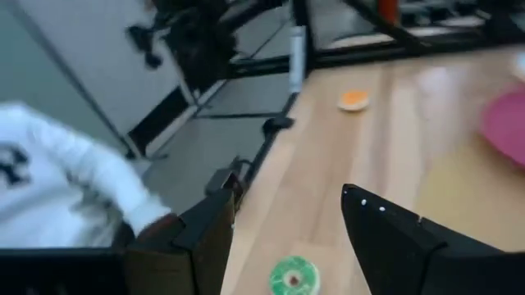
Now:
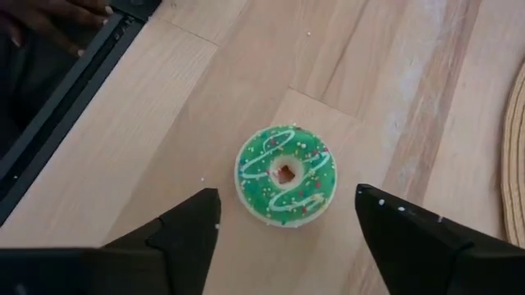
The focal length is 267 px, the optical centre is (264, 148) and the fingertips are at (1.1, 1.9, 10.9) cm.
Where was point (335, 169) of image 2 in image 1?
[316, 271]
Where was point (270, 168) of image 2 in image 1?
[284, 278]
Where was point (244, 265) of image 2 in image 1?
out of view
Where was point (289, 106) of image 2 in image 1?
[296, 248]
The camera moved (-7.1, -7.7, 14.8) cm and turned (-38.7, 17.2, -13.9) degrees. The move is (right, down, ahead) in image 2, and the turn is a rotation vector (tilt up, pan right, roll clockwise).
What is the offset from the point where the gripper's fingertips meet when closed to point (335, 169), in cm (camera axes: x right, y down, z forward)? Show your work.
Same point in image 1: (316, 271)
Lens distortion: small
With the camera's turn undone = (316, 271) rotated by (38.7, -17.2, 13.9) degrees = (225, 80)
Parallax in x = 225 − 335 = -110 px
Pixels from centre = 225 − 264 = -39 px
Depth = (focal length × move right − pixels from centre × move ahead) ÷ parallax = (267 × (-7.1) − (-39) × 14.8) ÷ (-110) = (-1895.7 − (-577.2)) ÷ (-110) = -1318.5 ÷ (-110) = 12.0 cm
Right of the camera = (x − centre x) × depth ÷ focal length = (335 − 264) × 12.0 ÷ 267 = 3.2 cm
Down from the camera = (y − centre y) × depth ÷ focal length = (169 − 148) × 12.0 ÷ 267 = 0.9 cm
From the fingertips = (right, down, depth) − fingertips = (3.2, 0.9, 12.0) − (1.1, 1.9, 10.9) = (2.1, -1.0, 1.1) cm
Between the fingers? maybe
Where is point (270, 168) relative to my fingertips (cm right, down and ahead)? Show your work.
Same point in image 1: (284, 278)
Lens distortion: small
With the camera's turn undone = (284, 278) rotated by (38.7, -17.2, 13.9) degrees = (193, 80)
Parallax in y = 80 − 168 = -88 px
Pixels from centre = 80 − 148 = -68 px
Depth = (focal length × move down − pixels from centre × move ahead) ÷ parallax = (267 × (-7.7) − (-68) × 14.8) ÷ (-88) = (-2055.9 − (-1006.4)) ÷ (-88) = -1049.5 ÷ (-88) = 11.9 cm
Right of the camera = (x − centre x) × depth ÷ focal length = (270 − 264) × 11.9 ÷ 267 = 0.3 cm
Down from the camera = (y − centre y) × depth ÷ focal length = (168 − 148) × 11.9 ÷ 267 = 0.9 cm
From the fingertips = (right, down, depth) − fingertips = (0.3, 0.9, 11.9) − (1.1, 1.9, 10.9) = (-0.8, -1.0, 1.0) cm
Between the fingers? maybe
